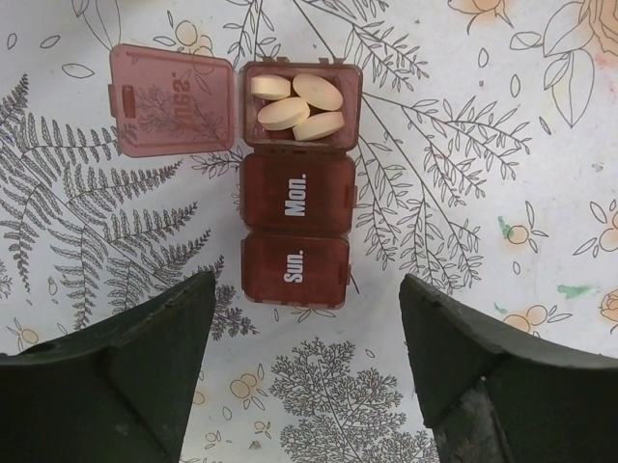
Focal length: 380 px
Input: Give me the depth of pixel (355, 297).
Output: Around 16.6 cm
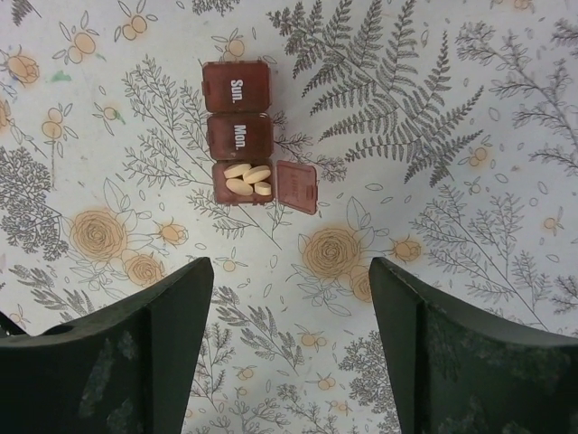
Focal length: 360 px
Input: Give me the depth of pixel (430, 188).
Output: Around 25.0 cm
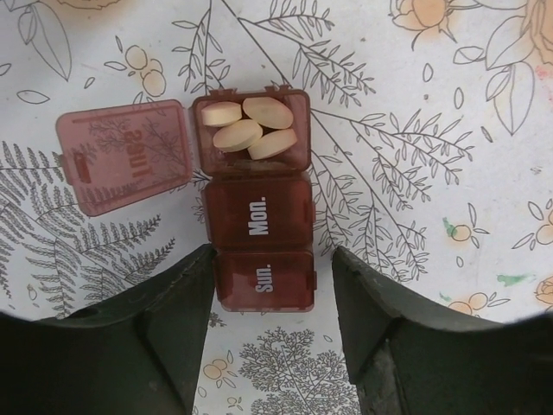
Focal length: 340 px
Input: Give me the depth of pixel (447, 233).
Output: Around 14.7 cm
